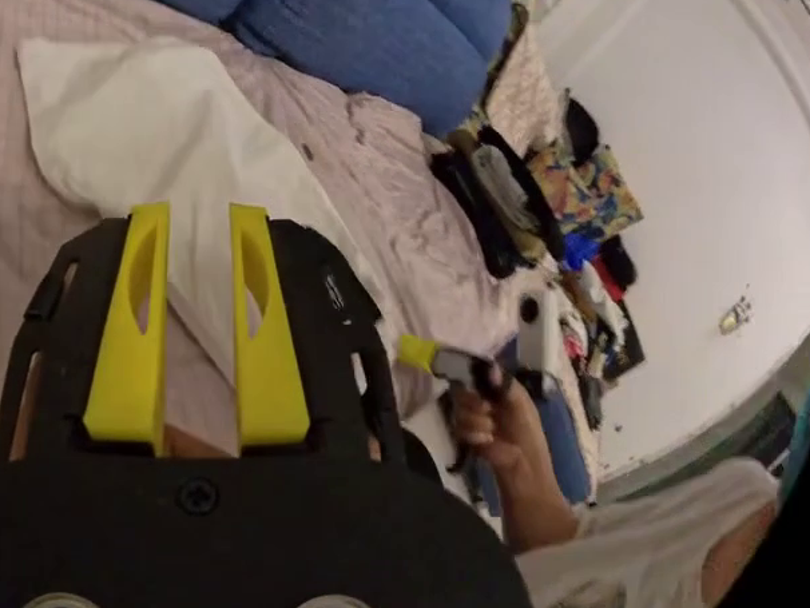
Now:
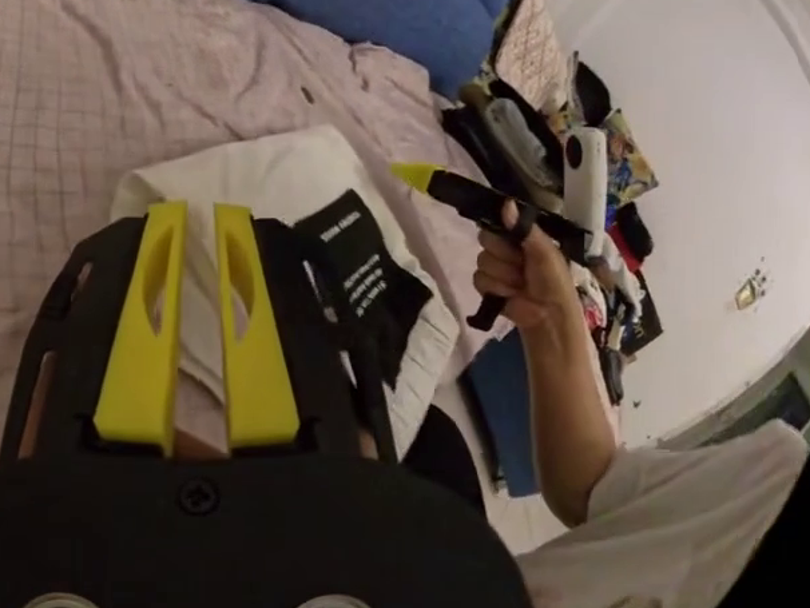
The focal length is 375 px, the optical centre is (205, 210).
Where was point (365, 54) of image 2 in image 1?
[361, 104]
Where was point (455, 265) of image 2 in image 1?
[434, 307]
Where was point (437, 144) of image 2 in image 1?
[425, 191]
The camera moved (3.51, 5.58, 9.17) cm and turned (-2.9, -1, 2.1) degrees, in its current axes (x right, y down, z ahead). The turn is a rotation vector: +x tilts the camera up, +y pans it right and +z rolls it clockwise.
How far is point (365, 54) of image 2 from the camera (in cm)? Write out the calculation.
In image 1: (361, 104)
Lens distortion: too large to triangulate
Depth ≈ 109.7 cm
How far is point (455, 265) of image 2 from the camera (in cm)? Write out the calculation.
In image 1: (434, 307)
Lens distortion: too large to triangulate
Depth ≈ 70.6 cm
